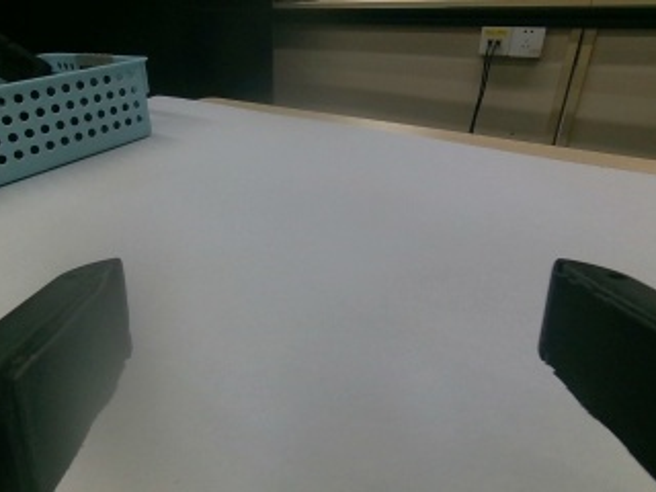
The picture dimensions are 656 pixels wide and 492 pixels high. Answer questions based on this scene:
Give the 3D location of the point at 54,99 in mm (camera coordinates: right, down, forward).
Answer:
(-249, -134, 386)

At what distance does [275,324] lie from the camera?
22.6 cm

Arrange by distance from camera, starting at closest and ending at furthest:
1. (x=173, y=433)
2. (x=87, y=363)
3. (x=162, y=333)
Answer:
1. (x=87, y=363)
2. (x=173, y=433)
3. (x=162, y=333)

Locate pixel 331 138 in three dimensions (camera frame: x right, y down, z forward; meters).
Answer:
(0.002, -0.113, 0.469)

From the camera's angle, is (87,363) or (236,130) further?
(236,130)

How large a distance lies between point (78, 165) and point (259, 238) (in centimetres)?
24.6

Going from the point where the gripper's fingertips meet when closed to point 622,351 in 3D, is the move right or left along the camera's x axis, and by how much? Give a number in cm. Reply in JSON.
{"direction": "right", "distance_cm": 4.9}

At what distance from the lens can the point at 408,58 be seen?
1467mm

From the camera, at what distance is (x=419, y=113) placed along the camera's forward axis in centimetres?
153.7

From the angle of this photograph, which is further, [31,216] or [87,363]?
[31,216]

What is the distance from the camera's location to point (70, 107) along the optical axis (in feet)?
1.328

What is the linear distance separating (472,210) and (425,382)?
16.9cm

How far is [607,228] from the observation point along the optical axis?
0.302 m

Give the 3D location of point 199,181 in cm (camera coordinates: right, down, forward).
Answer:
(-11.2, -5.6, 38.3)

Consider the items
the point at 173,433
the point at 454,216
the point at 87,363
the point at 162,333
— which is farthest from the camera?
the point at 454,216

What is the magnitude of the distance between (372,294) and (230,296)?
0.078 m

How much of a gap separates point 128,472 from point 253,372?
0.206 ft

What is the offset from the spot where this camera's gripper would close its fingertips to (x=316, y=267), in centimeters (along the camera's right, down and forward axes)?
(-0.7, 0.6, 15.5)

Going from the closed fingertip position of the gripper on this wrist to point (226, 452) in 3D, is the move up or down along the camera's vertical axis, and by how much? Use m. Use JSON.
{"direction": "down", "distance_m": 0.072}

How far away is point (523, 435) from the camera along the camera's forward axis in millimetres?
173

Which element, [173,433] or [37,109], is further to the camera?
[37,109]

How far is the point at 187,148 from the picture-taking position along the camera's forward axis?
0.455m

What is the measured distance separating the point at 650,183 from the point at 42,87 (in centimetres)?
51.0

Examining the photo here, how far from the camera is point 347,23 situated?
150.8 centimetres

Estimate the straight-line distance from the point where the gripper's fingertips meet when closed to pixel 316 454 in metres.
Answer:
0.089

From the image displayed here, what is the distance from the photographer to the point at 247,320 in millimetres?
228

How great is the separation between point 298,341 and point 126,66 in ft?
1.225
